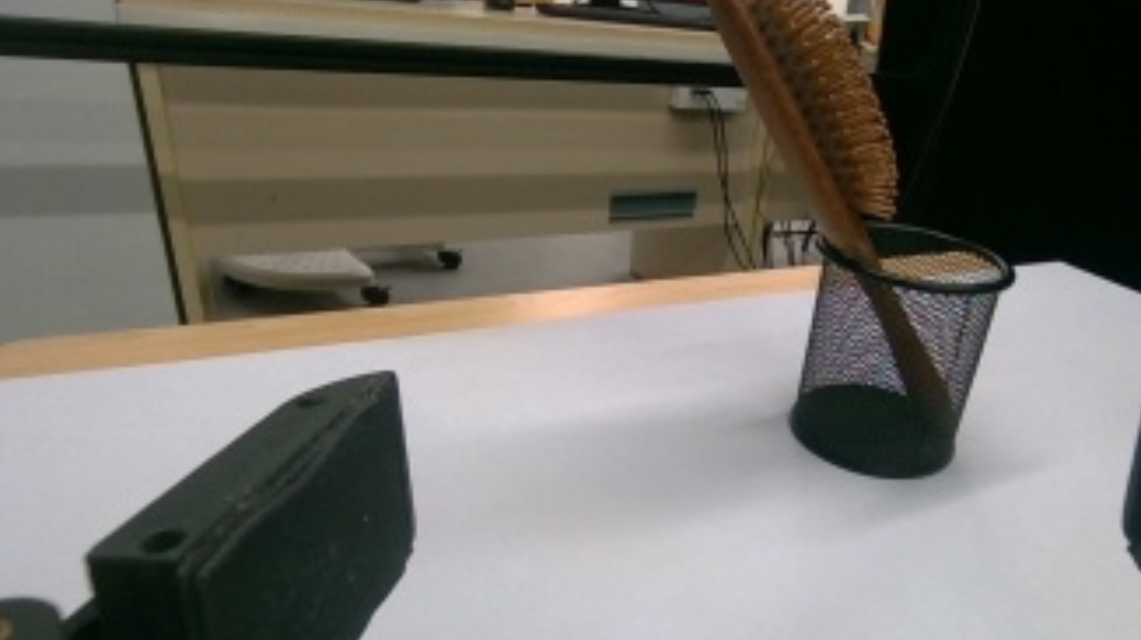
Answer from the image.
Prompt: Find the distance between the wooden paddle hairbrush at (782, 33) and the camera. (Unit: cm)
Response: 28.4 centimeters.

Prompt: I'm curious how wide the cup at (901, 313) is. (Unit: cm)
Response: 7.5 centimeters.

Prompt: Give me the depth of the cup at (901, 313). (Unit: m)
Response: 0.320 meters.

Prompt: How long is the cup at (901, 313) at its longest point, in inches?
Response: 4.9 inches.

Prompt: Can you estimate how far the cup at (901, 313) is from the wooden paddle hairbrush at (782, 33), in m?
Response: 0.122 meters.

